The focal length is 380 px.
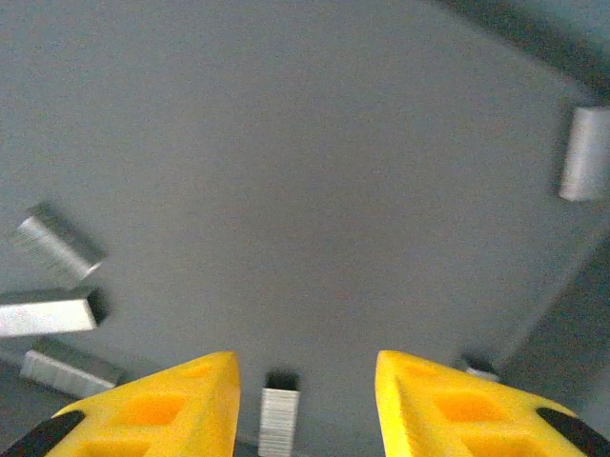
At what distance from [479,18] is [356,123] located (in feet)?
0.141

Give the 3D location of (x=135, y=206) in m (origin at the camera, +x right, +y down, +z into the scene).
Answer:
(-0.052, -0.008, 0.119)

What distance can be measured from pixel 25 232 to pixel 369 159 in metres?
0.113

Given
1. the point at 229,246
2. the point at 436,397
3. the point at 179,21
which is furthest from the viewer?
the point at 229,246

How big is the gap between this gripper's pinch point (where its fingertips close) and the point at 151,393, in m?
0.037

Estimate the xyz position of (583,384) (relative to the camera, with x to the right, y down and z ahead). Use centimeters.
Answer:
(10.8, 5.9, 14.2)

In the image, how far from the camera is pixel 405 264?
0.127m

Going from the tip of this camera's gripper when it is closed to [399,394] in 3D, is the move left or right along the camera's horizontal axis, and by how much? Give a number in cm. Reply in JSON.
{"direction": "right", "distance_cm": 1.7}

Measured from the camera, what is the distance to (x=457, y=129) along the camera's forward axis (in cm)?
11.2

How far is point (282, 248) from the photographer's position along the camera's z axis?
124 mm

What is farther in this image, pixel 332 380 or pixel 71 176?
pixel 332 380

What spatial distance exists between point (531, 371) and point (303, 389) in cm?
8.6

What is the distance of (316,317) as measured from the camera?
5.24 inches

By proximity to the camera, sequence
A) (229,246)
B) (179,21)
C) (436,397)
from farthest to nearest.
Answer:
(229,246)
(179,21)
(436,397)

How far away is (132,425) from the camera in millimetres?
61

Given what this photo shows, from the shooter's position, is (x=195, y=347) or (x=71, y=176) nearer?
(x=71, y=176)

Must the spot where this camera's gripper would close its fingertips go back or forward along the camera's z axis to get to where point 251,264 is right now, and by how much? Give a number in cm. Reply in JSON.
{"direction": "forward", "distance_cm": 3.3}

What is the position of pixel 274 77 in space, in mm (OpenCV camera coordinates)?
(-8, -43, 106)

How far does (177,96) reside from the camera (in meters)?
0.108

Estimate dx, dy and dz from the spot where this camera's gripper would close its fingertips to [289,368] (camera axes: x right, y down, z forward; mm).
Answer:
(-6, 17, 48)

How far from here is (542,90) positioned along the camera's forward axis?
10.9 centimetres

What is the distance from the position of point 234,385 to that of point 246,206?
0.177ft

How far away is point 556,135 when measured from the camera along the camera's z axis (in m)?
0.113

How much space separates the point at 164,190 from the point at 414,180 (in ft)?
0.257

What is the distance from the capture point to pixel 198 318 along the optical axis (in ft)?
0.435

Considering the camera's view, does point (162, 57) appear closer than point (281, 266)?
Yes

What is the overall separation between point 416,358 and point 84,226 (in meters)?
0.107
